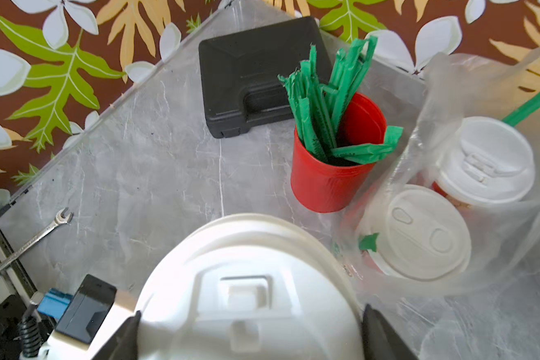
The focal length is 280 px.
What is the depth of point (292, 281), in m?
0.083
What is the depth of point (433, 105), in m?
0.218
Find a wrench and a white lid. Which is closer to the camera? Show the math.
Wrench: pixel (62, 219), depth: about 49.6 cm
White lid: pixel (485, 167), depth: about 25.8 cm
Depths: 25.8 < 49.6
Closer: white lid
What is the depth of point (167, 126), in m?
0.549
